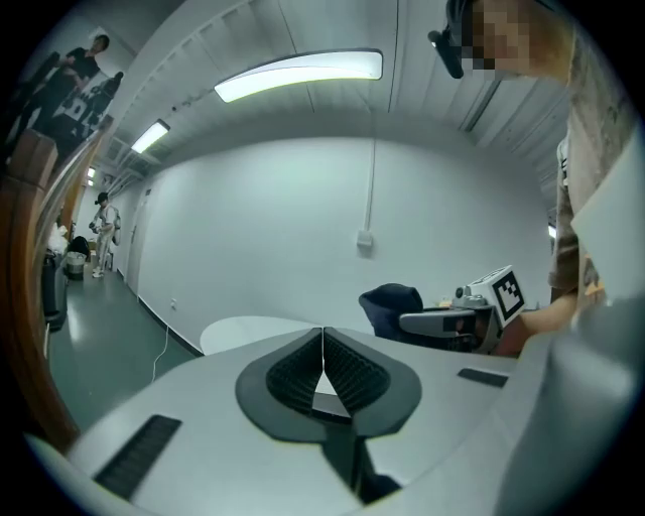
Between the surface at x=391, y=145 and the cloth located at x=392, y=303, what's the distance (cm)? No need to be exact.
approx. 131 centimetres
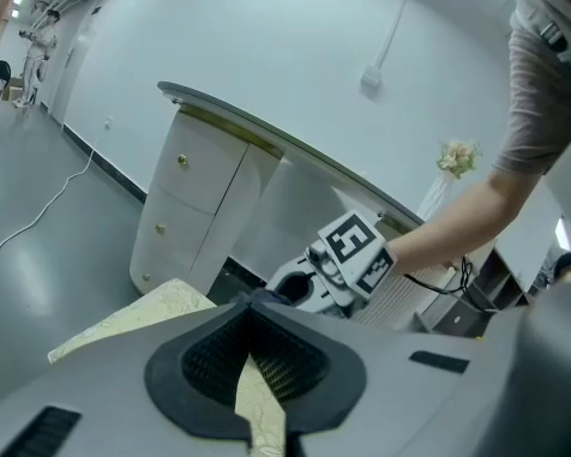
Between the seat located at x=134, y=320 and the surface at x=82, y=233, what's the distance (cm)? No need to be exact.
approx. 86 centimetres
